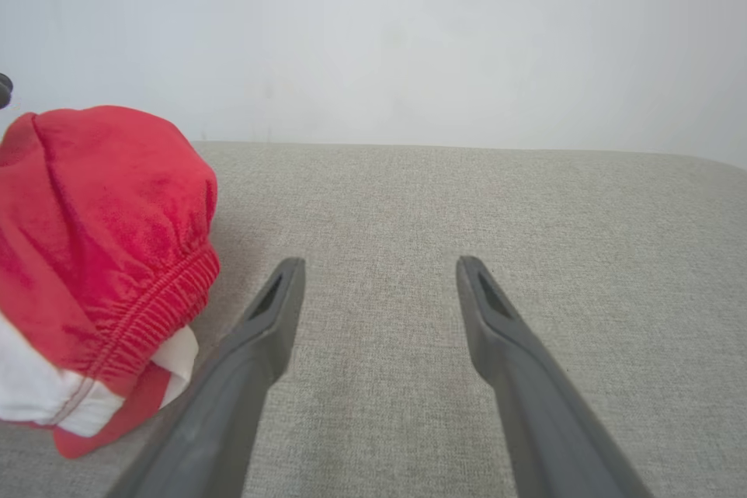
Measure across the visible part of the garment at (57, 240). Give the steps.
True span ≈ 14.0 cm
Edge pixels: (57, 109), (57, 450)
Apparent span = 450 − 109 = 341 px
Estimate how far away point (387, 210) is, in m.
0.271
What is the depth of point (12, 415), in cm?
11.0
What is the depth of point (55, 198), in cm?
14.0
